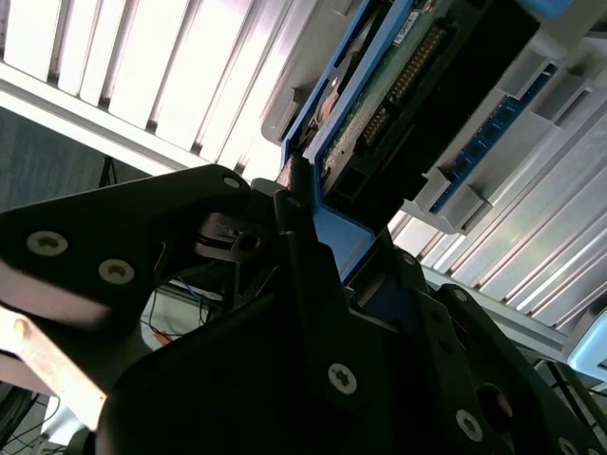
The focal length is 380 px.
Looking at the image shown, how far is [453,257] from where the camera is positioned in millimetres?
377

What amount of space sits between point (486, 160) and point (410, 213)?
0.253ft

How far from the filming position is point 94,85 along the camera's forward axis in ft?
0.97

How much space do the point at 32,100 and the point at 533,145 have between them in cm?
41.4

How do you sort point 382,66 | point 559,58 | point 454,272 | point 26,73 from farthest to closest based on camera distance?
point 454,272 > point 26,73 > point 559,58 > point 382,66

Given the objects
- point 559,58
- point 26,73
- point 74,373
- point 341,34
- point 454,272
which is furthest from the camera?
point 454,272

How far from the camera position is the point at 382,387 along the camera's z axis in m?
0.07

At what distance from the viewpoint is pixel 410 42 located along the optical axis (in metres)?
0.11

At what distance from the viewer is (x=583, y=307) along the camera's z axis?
41.4cm

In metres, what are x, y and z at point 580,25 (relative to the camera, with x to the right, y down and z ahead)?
(0.107, -0.078, 0.143)

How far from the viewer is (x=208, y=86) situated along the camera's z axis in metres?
0.29

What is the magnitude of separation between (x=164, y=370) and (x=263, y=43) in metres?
0.27

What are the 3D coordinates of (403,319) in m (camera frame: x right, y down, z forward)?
(0.026, 0.024, 0.100)

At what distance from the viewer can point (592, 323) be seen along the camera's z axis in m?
0.38

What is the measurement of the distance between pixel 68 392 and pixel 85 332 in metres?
0.01

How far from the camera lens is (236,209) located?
0.11 m

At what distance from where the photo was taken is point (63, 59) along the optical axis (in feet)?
0.93

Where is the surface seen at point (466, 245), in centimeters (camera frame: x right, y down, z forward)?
(16.1, 1.8, 37.0)

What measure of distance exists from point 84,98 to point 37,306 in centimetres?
29.3

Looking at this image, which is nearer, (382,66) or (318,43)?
(382,66)

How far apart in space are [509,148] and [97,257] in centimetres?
32.8

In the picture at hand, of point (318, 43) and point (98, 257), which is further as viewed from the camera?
point (318, 43)
